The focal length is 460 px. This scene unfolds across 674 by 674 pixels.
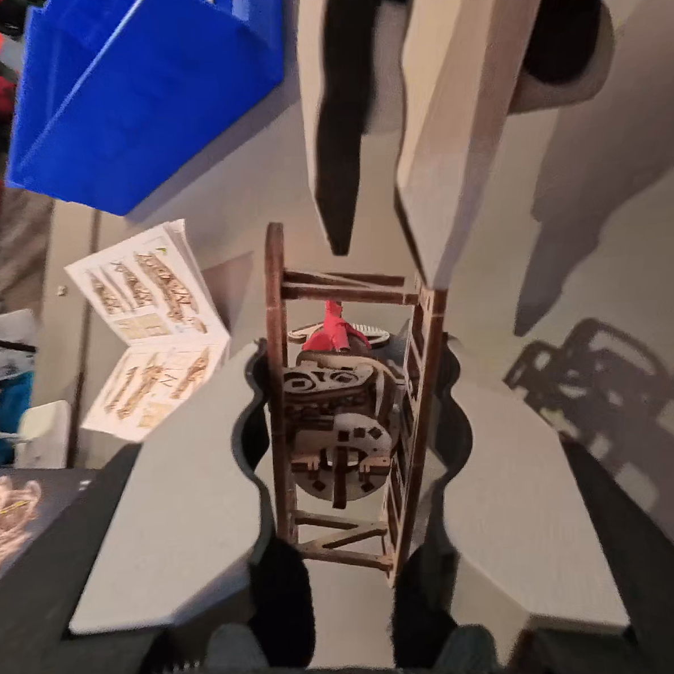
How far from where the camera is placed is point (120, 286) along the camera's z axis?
0.392 m

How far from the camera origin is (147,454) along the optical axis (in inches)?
3.53

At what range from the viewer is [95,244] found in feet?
1.918

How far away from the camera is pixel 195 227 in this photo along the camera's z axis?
42.2 centimetres

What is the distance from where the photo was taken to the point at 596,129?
202 millimetres

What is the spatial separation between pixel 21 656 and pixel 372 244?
0.809 ft

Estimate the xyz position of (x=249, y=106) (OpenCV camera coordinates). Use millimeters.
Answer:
(-69, -183, 397)

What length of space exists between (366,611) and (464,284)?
0.174m

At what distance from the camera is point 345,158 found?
15.3 cm

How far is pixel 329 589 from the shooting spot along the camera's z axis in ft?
0.779

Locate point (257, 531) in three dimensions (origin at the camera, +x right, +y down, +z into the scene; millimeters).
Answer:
(-13, 32, 72)

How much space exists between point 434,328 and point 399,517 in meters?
0.066

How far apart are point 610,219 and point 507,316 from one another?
55 millimetres

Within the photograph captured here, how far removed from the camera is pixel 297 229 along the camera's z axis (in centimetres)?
32.6

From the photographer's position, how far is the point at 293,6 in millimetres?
389

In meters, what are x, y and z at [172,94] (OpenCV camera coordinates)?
(-0.123, -0.181, 0.378)
